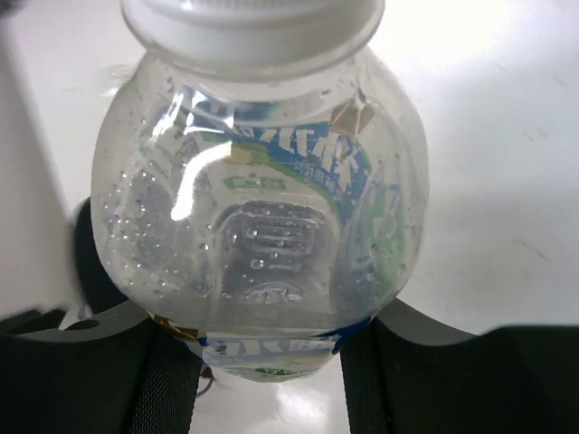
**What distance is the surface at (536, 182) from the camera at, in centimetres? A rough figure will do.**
35 centimetres.

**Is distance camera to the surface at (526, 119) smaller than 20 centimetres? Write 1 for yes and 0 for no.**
0

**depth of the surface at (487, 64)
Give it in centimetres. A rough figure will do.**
34 centimetres.

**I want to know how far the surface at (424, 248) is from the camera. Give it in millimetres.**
424 millimetres.

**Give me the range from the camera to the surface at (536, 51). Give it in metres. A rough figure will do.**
0.32 metres.

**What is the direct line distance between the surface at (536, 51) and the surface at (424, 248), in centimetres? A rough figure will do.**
22 centimetres.

